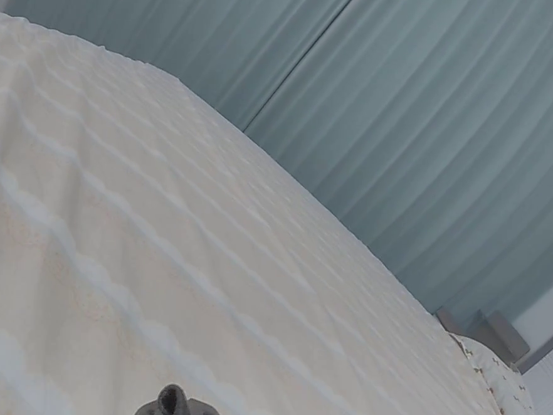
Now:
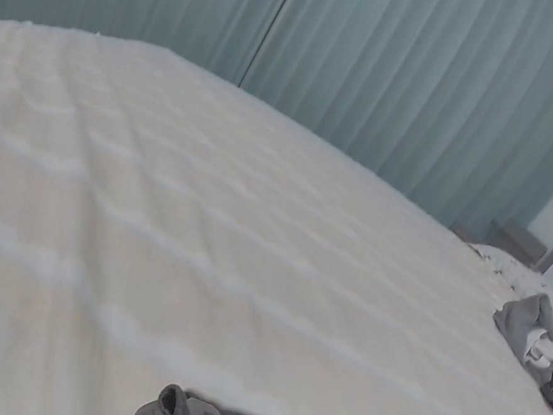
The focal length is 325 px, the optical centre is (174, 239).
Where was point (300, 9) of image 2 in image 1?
[322, 63]
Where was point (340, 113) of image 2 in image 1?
[342, 178]
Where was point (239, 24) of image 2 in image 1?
[257, 66]
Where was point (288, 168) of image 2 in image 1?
[277, 244]
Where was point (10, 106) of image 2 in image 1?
out of view
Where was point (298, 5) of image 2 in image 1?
[320, 58]
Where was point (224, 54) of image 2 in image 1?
[235, 94]
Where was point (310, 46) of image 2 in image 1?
[324, 102]
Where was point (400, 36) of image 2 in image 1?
[419, 109]
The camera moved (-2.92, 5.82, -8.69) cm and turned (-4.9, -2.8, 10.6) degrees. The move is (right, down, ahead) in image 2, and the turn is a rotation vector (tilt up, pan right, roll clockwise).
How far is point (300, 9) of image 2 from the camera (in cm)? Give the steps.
Same point in image 1: (322, 63)
Lens distortion: too large to triangulate
Depth by eye ≈ 116.4 cm
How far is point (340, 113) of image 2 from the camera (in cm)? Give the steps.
Same point in image 1: (342, 178)
Lens distortion: too large to triangulate
Depth by eye ≈ 131.4 cm
